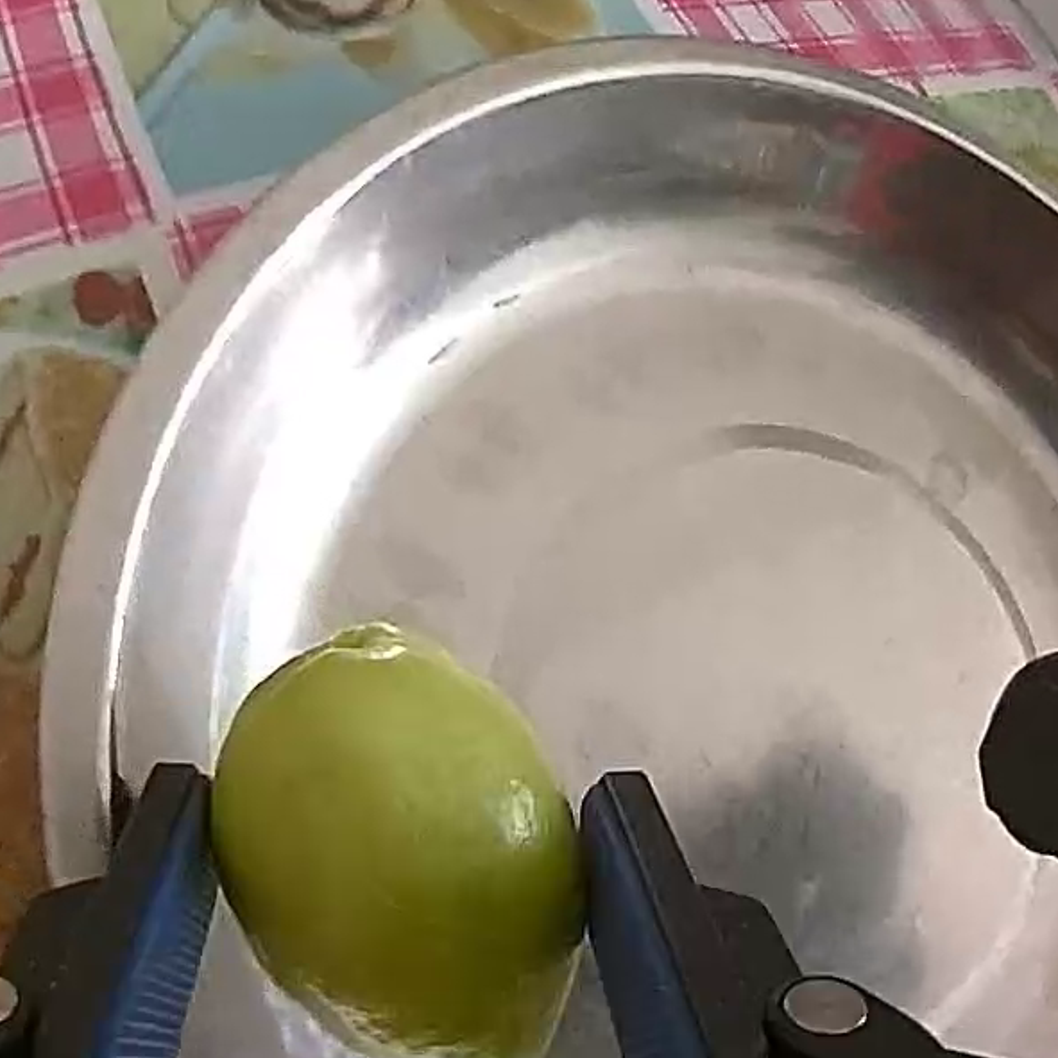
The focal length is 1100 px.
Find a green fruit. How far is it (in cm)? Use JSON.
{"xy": [391, 831], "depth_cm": 10.1}
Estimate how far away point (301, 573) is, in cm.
15.9
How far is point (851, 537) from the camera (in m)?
0.18
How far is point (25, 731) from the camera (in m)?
0.15
